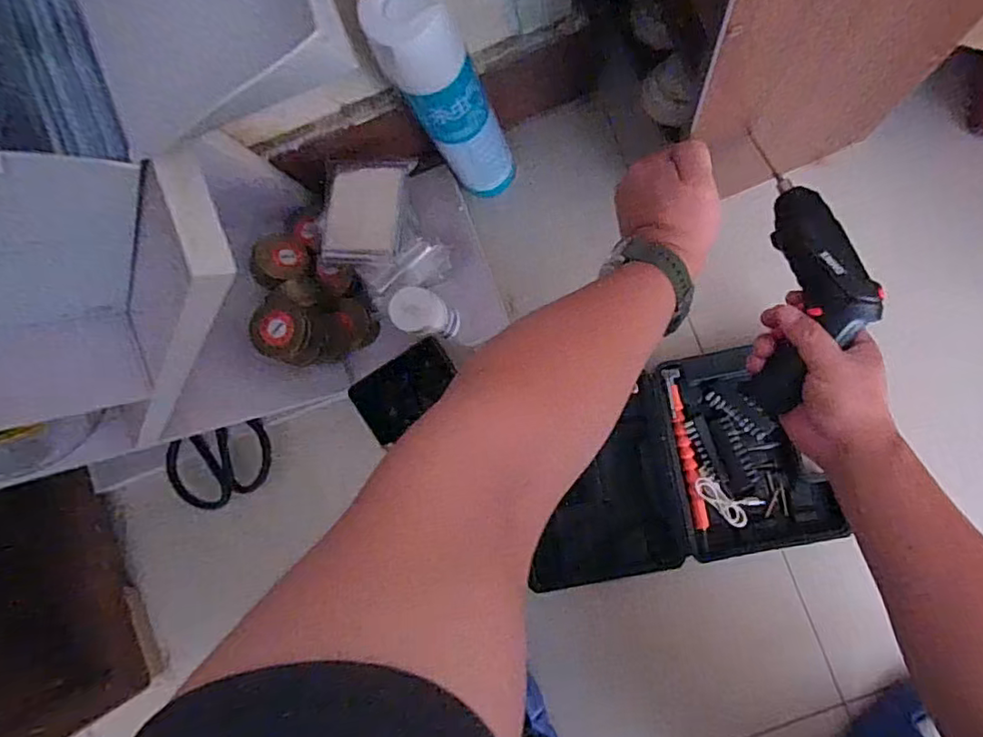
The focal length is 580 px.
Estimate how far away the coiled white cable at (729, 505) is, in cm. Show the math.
Opposite edges: (699, 477), (760, 506)
Real span ≈ 7.0 cm
Span in the image = √((760 - 699)² + (506 - 477)²) = 68 px
Distance = focal length · real span / span in the image = 580 · 7.0 / 68 = 59.7 cm
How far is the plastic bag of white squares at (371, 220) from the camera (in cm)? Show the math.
Opposite edges: (365, 165), (365, 263)
Real span ≈ 10.0 cm
Span in the image = 263 - 165 = 98 px
Distance = focal length · real span / span in the image = 580 · 10.0 / 98 = 59.2 cm
